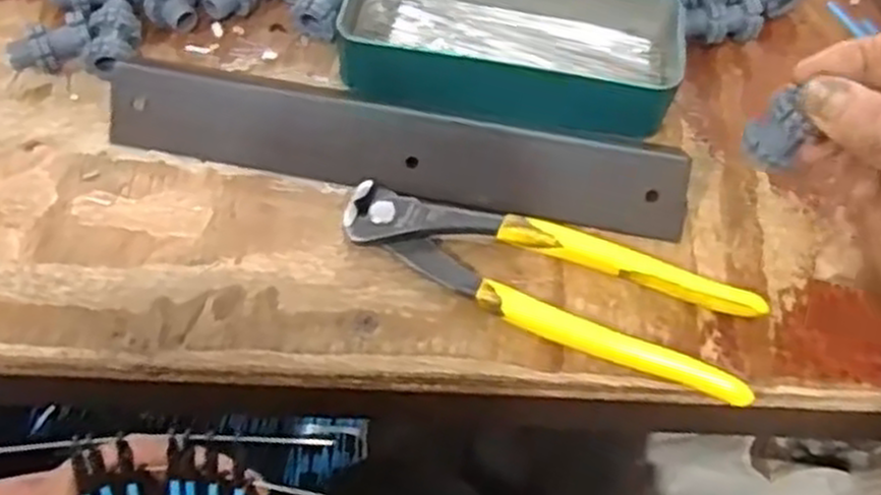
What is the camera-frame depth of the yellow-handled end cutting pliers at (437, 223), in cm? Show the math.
Edge pixels: (350, 242), (745, 382)
True size parallel to the image plane ≈ 16.7 cm
Apparent size = √((745 − 350)² + (382 − 242)²) = 419 px
Focal length ≈ 810 px
Depth = focal length × true size ÷ apparent size = 810 × 16.7 ÷ 419 = 32.3 cm
